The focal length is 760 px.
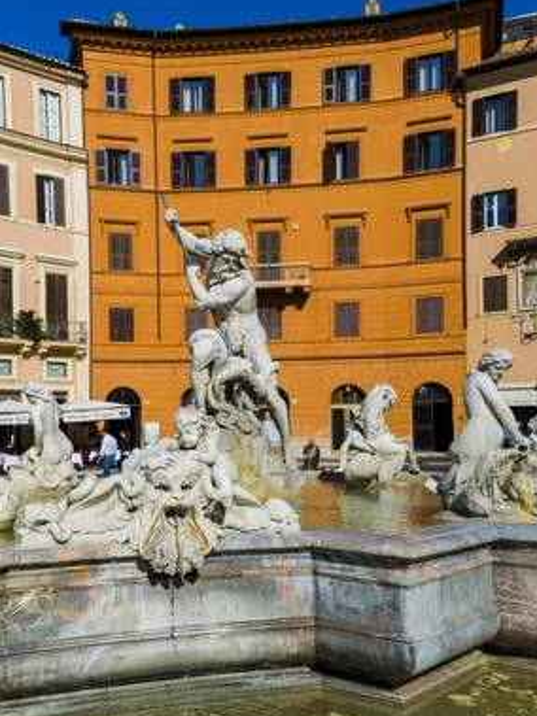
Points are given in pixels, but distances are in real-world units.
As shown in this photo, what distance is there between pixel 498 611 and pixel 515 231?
84.1ft

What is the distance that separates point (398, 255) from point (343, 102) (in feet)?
21.4

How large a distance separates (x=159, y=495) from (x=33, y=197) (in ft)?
88.9

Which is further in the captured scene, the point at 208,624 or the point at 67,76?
the point at 67,76

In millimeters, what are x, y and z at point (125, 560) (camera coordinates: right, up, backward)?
(-753, -1066, -3924)

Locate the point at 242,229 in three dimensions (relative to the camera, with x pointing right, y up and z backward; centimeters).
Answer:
(-103, 511, -3055)

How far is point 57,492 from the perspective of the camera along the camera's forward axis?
744cm

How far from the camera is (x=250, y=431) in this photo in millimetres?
7984

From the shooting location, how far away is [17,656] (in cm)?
370

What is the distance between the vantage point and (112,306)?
29.8m

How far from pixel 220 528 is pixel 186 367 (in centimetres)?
2639

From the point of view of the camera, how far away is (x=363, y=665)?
156 inches

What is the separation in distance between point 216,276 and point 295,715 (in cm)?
517

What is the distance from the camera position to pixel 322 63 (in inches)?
1210

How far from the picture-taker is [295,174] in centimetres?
3058

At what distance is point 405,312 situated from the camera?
29393mm

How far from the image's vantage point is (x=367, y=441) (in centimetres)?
859

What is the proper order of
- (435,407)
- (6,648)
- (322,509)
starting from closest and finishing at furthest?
1. (6,648)
2. (322,509)
3. (435,407)

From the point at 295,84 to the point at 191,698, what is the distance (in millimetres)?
29789

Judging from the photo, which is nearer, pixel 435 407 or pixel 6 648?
pixel 6 648

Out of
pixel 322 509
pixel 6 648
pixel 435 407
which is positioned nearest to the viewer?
pixel 6 648

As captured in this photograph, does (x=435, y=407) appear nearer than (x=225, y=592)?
No

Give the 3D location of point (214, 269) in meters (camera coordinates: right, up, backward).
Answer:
(-0.57, 0.94, -8.07)
